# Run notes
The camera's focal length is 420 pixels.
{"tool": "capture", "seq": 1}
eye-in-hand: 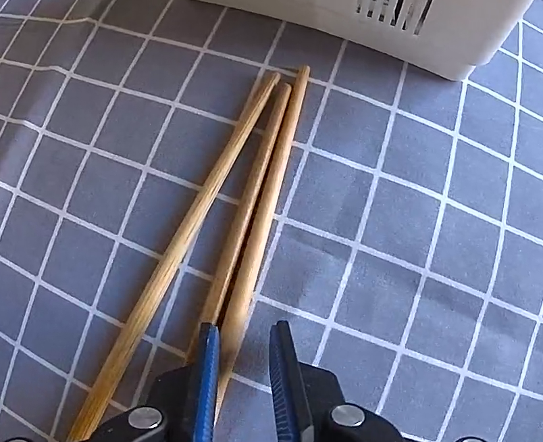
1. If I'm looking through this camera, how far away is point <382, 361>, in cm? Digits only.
13.0
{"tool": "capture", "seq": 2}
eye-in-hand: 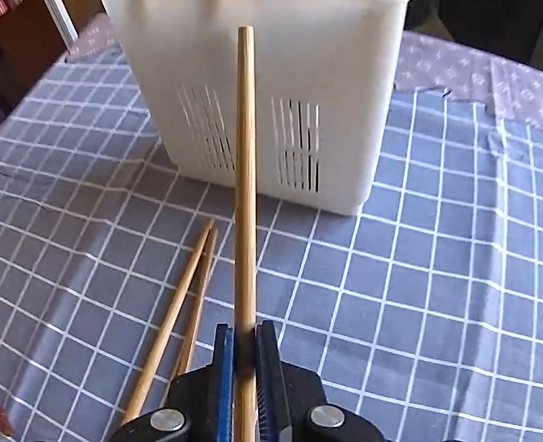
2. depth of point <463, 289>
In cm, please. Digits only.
23.3
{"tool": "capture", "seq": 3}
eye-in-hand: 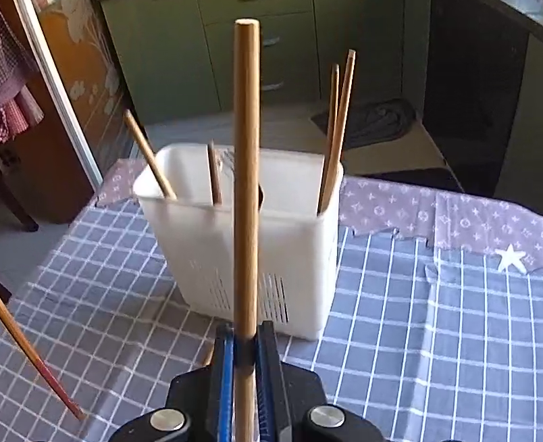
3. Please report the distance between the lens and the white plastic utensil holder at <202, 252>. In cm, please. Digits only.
31.0
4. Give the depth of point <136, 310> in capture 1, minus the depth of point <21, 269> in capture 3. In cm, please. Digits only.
-132.1
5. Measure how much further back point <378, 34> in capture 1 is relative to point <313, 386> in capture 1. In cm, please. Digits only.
5.4
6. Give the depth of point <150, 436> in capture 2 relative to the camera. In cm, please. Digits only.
7.1
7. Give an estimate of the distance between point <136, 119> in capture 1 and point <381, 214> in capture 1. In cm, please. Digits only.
9.7
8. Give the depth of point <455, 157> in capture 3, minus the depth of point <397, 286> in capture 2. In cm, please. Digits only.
120.2
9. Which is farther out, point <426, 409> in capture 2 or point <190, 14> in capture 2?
point <426, 409> in capture 2
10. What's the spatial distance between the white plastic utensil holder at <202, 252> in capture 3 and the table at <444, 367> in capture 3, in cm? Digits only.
23.0
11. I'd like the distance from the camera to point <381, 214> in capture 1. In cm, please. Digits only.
14.0
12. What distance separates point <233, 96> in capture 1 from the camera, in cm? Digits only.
15.2
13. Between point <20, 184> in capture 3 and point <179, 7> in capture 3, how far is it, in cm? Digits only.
104.2
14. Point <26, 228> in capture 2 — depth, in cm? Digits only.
28.1
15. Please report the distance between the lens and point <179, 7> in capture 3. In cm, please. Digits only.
152.9
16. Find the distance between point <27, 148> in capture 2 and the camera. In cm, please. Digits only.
32.8
